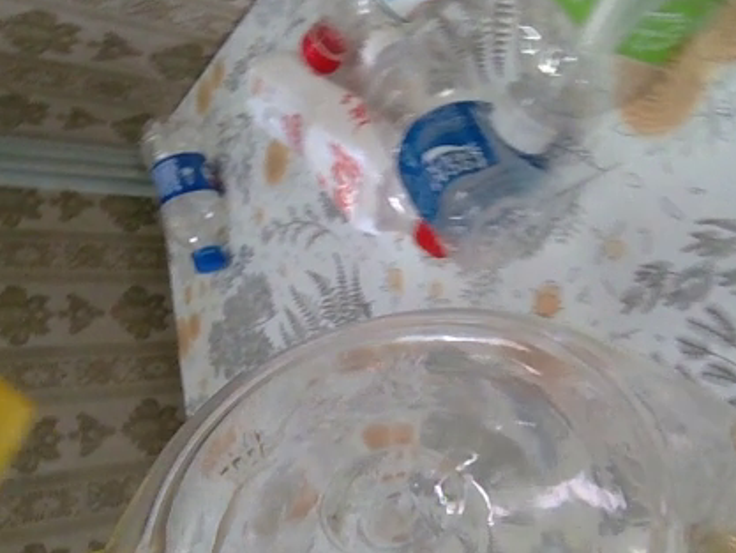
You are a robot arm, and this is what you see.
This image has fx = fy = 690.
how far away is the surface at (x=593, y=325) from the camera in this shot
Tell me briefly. Roughly 34.1 cm.
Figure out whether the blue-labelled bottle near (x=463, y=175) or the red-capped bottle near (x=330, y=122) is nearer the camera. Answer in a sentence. Pretty sure it's the blue-labelled bottle.
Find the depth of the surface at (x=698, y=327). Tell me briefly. About 29.6 cm.
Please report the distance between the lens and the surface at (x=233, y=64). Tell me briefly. Close to 68.1 cm.
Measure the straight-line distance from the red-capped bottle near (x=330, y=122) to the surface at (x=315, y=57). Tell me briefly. Best guess: 6.3 cm.
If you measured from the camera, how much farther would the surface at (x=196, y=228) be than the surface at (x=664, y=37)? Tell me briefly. Just about 38.6 cm.
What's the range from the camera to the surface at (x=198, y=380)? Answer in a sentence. It's roughly 75.6 cm from the lens.
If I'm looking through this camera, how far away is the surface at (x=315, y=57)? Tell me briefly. 48.6 cm or so.
